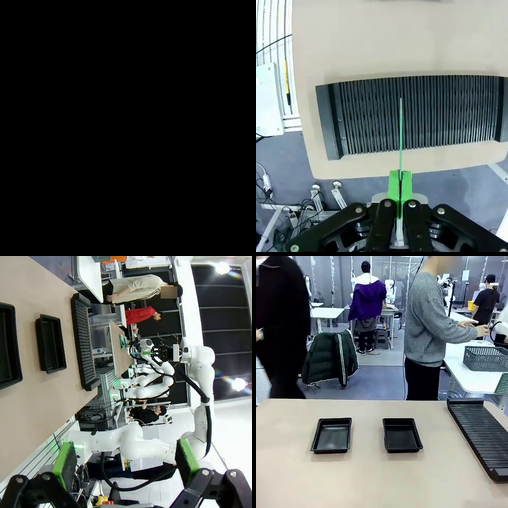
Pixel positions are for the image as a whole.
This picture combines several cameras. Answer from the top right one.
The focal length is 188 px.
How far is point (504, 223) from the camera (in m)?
0.670
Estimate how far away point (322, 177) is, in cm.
49.1
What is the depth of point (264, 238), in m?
1.216
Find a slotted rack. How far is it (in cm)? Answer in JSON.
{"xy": [438, 113], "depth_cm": 44.5}
